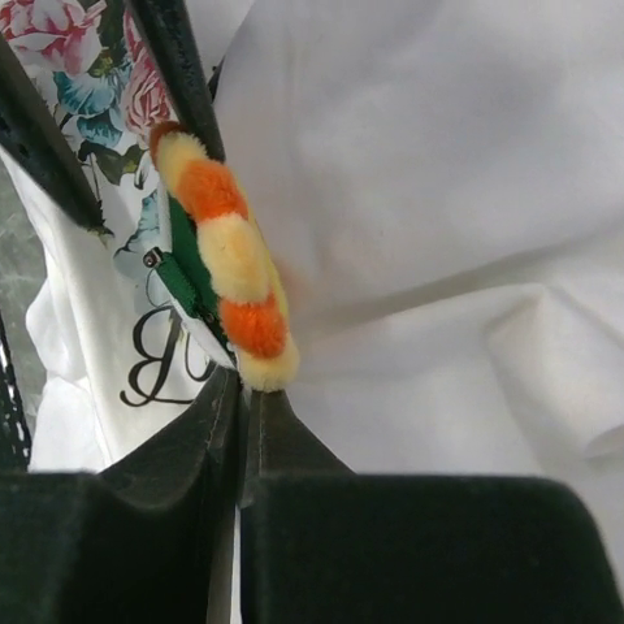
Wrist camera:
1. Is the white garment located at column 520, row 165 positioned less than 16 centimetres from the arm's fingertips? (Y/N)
Y
